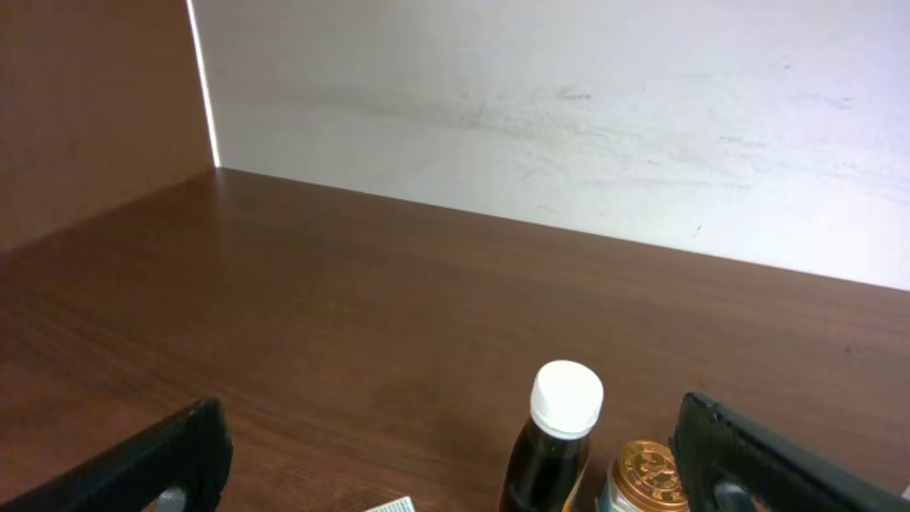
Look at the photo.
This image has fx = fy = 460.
Sweeping your gaze up the frame from its lower edge, which would you notice first, the white cap at <566, 396> or the small gold-lidded jar at <643, 489>?
Answer:
the small gold-lidded jar
If the small gold-lidded jar at <643, 489> were pushed directly toward the centre of the photo, which way would it move in the image, right or left?
Answer:
left
